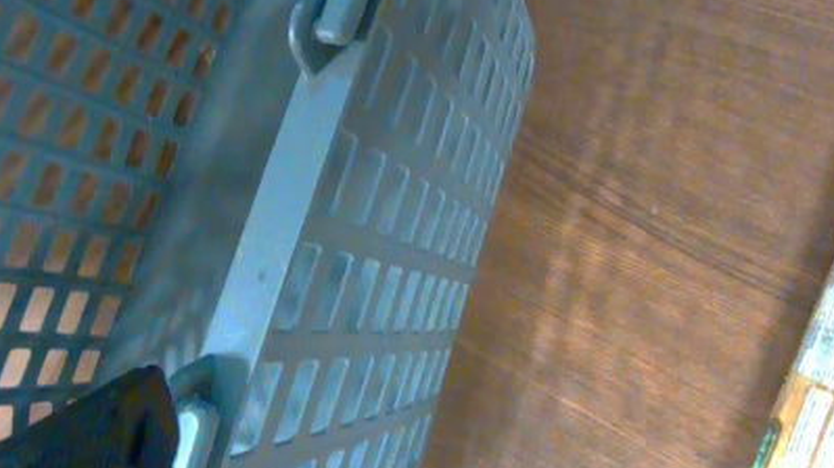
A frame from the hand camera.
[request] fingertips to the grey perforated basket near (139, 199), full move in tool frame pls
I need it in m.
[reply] left: 0.250 m, then down: 0.149 m, then forward: 0.321 m
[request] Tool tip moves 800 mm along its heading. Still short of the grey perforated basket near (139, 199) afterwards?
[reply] no
